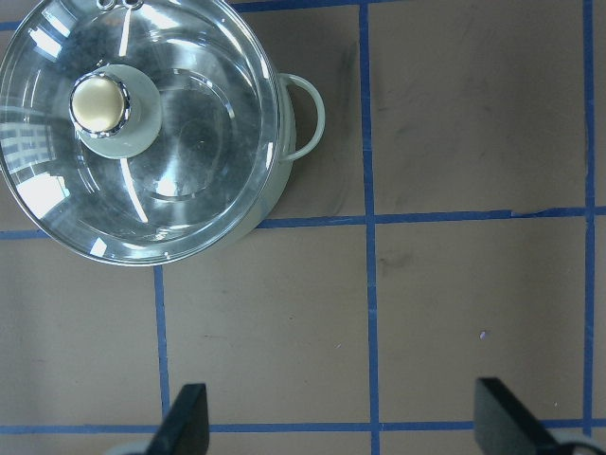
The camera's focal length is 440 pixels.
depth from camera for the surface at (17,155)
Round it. 37 cm
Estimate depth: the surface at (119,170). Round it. 43 cm
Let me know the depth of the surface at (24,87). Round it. 37 cm
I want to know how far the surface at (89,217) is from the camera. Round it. 40 cm
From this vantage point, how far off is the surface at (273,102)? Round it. 35 cm
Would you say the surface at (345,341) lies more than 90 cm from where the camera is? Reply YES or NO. NO
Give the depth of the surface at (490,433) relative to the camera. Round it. 13 cm
